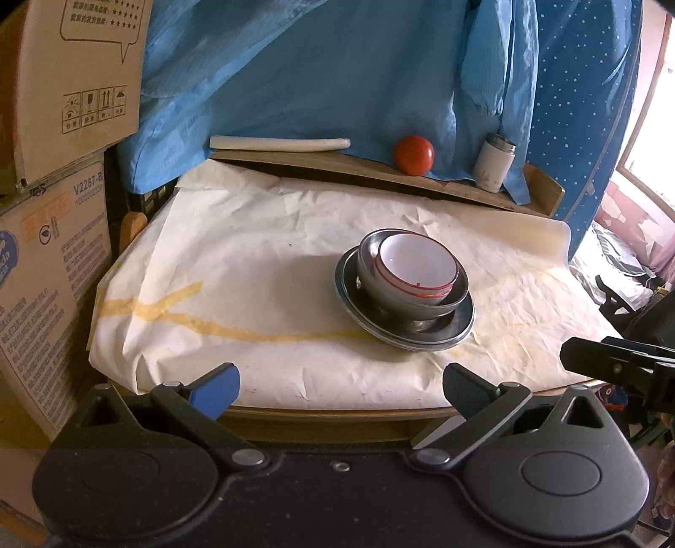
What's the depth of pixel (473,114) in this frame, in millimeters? 487 millimeters
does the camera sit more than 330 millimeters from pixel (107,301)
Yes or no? no
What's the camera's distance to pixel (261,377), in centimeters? 23.4 centimeters
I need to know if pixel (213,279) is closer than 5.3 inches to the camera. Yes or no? no
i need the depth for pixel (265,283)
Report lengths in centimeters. 32.7 centimeters
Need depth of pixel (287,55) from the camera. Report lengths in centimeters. 35.7 centimeters
